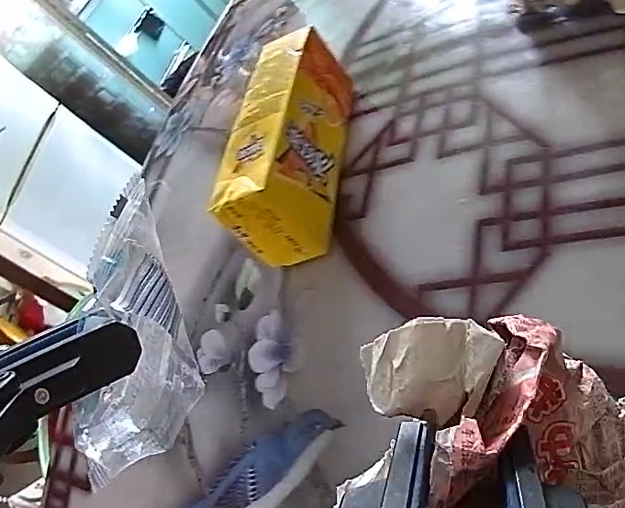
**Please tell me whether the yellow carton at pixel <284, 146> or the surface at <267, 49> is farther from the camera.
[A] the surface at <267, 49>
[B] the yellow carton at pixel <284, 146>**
A

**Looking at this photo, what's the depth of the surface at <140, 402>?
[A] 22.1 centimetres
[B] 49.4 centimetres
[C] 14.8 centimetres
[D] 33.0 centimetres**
A

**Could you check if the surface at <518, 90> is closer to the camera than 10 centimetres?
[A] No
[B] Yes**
A

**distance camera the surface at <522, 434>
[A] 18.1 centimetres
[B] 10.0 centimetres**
B

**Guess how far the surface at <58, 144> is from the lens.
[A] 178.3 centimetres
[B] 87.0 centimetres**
A

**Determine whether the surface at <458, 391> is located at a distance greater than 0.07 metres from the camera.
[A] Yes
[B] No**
A

